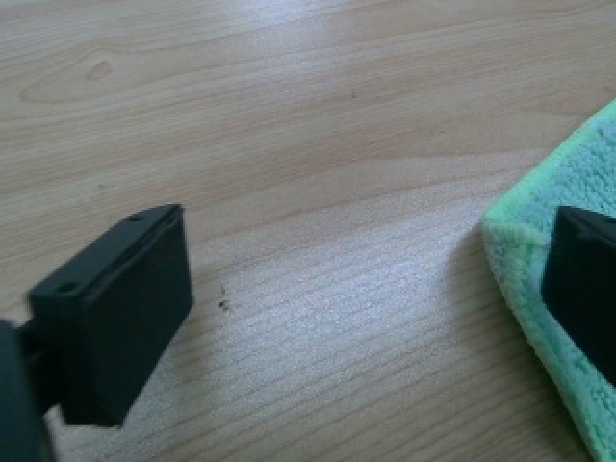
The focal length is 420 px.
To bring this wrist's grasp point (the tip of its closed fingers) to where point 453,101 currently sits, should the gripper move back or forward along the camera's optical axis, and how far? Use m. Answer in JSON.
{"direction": "forward", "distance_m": 0.029}

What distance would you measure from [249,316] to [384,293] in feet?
0.12

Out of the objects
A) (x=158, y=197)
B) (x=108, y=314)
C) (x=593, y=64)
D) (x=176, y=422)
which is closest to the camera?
(x=108, y=314)

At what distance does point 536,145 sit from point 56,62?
0.16 meters

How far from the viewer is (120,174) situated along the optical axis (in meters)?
0.13

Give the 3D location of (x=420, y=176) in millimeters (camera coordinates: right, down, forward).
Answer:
(35, -17, 126)

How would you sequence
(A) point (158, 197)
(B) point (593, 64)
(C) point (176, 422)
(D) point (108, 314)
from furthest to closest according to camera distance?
(B) point (593, 64) → (A) point (158, 197) → (C) point (176, 422) → (D) point (108, 314)

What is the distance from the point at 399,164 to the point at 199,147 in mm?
62

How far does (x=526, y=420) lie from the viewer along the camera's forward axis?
0.316ft

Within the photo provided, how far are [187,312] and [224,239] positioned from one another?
22 mm

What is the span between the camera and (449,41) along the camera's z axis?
15.2 cm

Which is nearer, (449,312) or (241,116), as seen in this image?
(449,312)

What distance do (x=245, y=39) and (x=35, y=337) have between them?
121mm

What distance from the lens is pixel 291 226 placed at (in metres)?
0.12

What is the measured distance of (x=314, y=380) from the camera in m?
0.10

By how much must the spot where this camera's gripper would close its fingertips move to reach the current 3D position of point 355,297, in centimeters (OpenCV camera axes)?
(-0.6, 1.5, -0.1)

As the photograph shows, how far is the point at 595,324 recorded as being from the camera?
0.07 metres

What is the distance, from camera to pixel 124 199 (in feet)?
0.40

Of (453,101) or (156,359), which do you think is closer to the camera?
(156,359)

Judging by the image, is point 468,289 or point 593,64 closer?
point 468,289

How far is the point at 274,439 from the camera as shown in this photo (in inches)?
3.76

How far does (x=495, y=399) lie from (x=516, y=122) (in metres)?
0.09

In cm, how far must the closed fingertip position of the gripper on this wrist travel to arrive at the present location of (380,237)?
0.7

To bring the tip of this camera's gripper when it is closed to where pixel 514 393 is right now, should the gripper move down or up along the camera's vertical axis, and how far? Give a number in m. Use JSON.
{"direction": "down", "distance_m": 0.038}

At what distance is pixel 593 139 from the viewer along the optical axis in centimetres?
12.6

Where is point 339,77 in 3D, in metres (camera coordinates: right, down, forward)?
(0.011, -0.053, 0.143)

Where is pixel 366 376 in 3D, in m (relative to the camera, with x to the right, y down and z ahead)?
(0.015, 0.036, 0.101)
